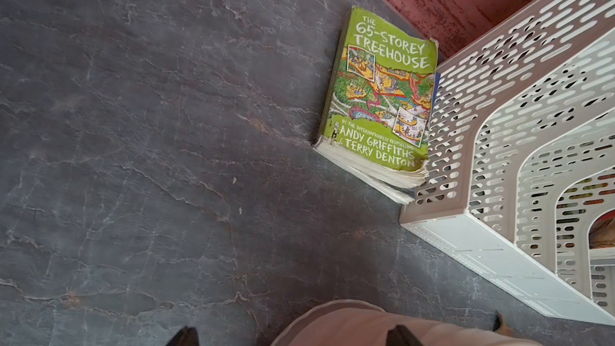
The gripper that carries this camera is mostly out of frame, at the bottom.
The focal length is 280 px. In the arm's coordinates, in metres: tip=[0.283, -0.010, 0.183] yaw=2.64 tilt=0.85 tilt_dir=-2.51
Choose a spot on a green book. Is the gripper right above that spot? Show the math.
Green book: pixel (379, 106)
Going straight down, the gripper lands at: (205, 295)
Offset right in the image ~ 0.177 m
Offset up in the image ~ 0.195 m
Image right, in the arm's axes = (cos(yaw), sin(yaw)) = (cos(2.64), sin(2.64)) = (-0.877, 0.481)
Image up, in the arm's axes = (-sin(yaw), cos(yaw)) = (-0.481, -0.877)
Move = offset right * image right + offset up * image up = 0.177 * (-0.877, 0.481) + 0.195 * (-0.481, -0.877) = (-0.249, -0.086) m
Target = tip + move = (0.283, -0.010) + (-0.249, -0.086) = (0.034, -0.096) m
Length of the move = sqrt((-0.249)**2 + (-0.086)**2) = 0.263 m
Lined up (within 0.02 m)? 0.263 >= 0.02, so no
